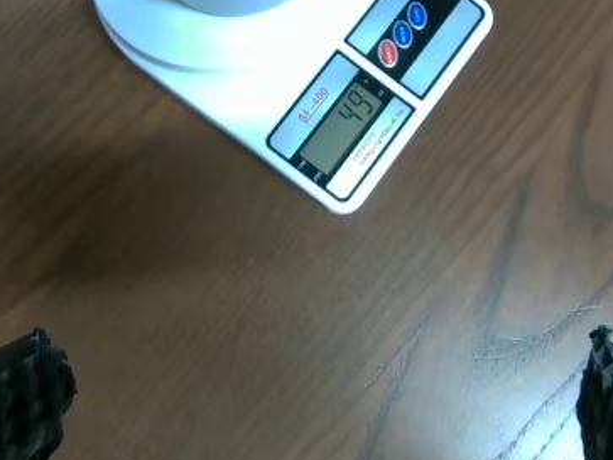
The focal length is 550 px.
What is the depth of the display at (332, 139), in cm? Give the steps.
Real size ~ 5.1 cm
Opposite edges: (312, 165), (368, 93)
Size in the image = sqrt((368 - 312)**2 + (165 - 93)**2) = 91 px
Depth = focal length * real size / size in the image = 550 * 5.1 / 91 = 30.8 cm
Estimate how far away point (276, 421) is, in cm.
28.9
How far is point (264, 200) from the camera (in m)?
0.312
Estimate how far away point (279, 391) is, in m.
0.292
